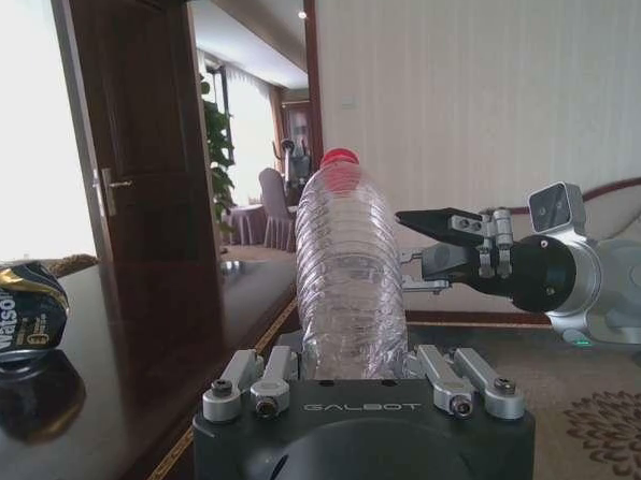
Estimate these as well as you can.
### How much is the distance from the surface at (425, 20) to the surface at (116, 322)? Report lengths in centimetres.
I get 238.0 cm.

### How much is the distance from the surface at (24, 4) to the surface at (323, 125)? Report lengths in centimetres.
I get 157.5 cm.

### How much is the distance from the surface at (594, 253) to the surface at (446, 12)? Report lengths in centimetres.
I get 235.9 cm.

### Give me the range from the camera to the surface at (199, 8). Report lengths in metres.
About 2.675 m from the camera.

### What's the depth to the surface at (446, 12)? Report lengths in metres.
Depth: 2.305 m.

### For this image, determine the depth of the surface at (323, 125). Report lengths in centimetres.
It's roughly 259.1 cm from the lens.

